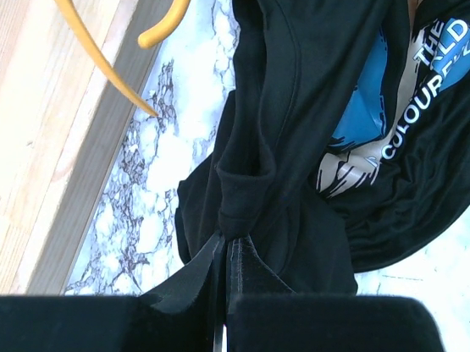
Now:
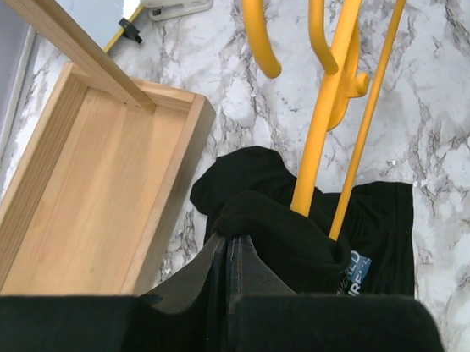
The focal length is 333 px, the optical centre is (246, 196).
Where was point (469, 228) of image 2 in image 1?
out of view
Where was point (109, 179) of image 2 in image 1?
[52, 13]
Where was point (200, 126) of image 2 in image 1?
out of view
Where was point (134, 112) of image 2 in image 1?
out of view
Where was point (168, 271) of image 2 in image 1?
[133, 148]
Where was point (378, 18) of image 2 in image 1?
out of view
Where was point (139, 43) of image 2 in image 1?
out of view
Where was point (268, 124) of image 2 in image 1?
out of view
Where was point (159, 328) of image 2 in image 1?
on the gripper
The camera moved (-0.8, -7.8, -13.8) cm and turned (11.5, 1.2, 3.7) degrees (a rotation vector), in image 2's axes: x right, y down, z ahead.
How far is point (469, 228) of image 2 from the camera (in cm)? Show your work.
In image 1: out of view, so can't triangulate
Estimated depth ~ 40.4 cm
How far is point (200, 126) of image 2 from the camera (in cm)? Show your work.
In image 1: out of view, so can't triangulate
Estimated depth ~ 45.1 cm
